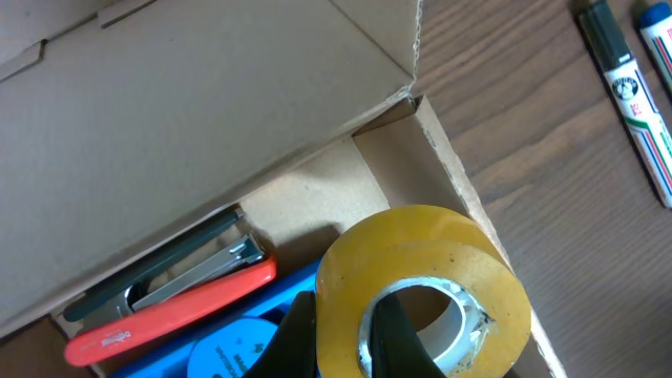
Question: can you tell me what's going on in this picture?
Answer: a gripper with dark fingers is at a roll of yellowish tape over an open cardboard box with a red-handled stapler and some blue items in it, and markers lie on the wooden surface beside it.

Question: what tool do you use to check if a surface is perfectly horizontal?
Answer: a spirit level

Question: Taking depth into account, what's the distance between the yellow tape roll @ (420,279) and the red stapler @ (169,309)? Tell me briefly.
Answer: Approximately 13.5 cm.

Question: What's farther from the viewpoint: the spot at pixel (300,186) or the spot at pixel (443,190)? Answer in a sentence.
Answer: The spot at pixel (300,186), it's more distant.

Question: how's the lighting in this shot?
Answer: fairly dim but clear enough

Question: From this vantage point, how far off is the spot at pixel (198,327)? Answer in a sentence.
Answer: It's roughly 16.9 cm from the lens.

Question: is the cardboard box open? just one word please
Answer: yes

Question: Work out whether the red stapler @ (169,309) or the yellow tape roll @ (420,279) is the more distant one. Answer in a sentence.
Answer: I think the red stapler.

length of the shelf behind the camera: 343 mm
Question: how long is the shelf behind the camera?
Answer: 343 mm

